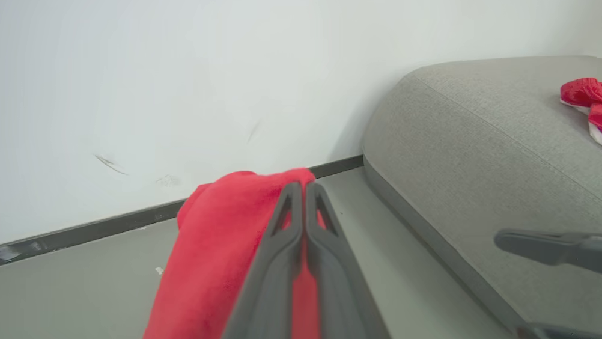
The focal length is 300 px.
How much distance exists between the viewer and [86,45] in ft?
1.115

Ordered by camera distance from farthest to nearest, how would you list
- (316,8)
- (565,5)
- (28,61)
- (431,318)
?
(565,5), (431,318), (316,8), (28,61)

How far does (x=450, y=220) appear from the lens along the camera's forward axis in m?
0.530

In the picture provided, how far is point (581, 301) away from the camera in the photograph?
381 millimetres

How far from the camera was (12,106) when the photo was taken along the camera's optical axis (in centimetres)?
34.6

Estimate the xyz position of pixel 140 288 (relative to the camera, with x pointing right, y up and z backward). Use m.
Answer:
(-0.267, -0.199, -0.502)

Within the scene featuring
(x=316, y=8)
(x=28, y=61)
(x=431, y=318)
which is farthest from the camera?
(x=431, y=318)

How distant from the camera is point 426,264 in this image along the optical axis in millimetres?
636

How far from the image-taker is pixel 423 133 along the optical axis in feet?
1.757

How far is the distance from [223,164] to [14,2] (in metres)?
0.375

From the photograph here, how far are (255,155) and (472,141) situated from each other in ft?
1.317

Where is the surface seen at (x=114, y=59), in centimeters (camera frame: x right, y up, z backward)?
(-23.7, 14.0, -36.5)

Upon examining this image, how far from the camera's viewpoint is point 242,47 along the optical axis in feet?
1.424

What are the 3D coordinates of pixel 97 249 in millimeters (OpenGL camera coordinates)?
(-367, -144, -537)

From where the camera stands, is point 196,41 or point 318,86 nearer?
point 196,41

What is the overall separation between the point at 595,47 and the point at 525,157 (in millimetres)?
1110

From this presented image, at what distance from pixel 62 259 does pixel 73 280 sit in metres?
0.050

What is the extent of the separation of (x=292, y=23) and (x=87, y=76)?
290mm

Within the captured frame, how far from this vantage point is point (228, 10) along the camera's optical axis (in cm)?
38.6

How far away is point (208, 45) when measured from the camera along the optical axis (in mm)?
409

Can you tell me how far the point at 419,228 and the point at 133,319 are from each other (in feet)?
1.803

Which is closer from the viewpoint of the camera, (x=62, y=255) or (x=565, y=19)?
(x=62, y=255)
